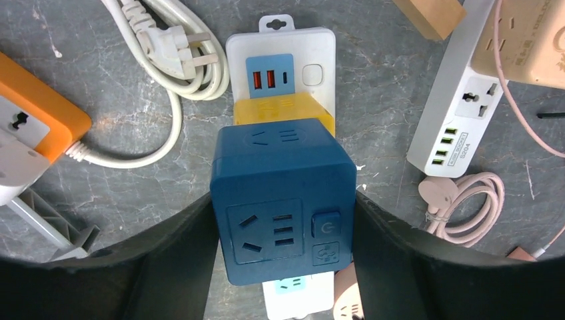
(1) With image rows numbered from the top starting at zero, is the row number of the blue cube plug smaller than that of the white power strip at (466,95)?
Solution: no
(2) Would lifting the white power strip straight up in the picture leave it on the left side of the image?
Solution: no
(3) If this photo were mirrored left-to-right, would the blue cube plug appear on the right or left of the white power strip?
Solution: right
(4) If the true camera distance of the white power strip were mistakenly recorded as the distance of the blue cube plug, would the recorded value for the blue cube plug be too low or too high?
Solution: too high
